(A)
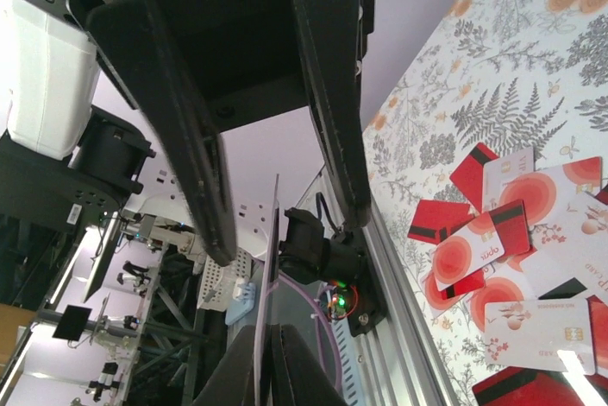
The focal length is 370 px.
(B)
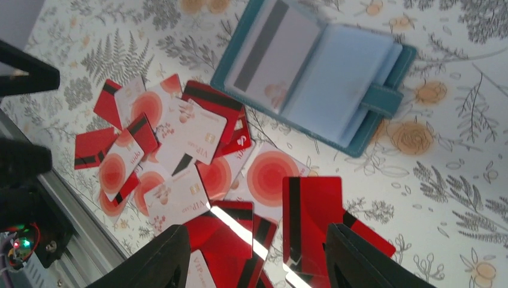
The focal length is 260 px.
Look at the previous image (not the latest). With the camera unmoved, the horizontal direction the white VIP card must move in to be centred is left.
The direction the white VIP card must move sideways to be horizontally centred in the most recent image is right.
